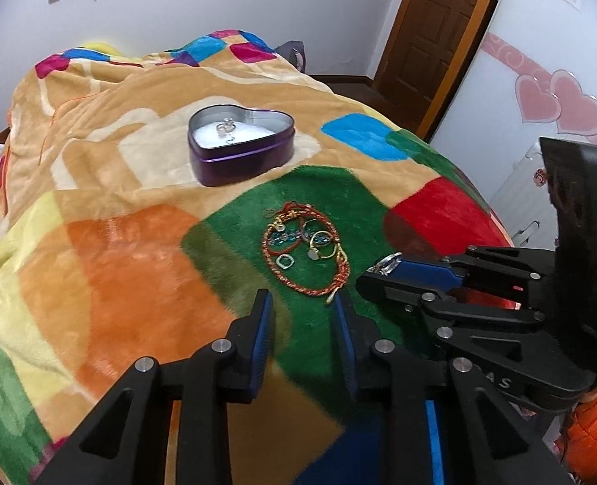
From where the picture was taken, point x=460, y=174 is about 29.8 centimetres away.
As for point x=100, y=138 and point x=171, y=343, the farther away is point x=100, y=138.
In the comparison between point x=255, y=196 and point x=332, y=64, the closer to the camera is point x=255, y=196.
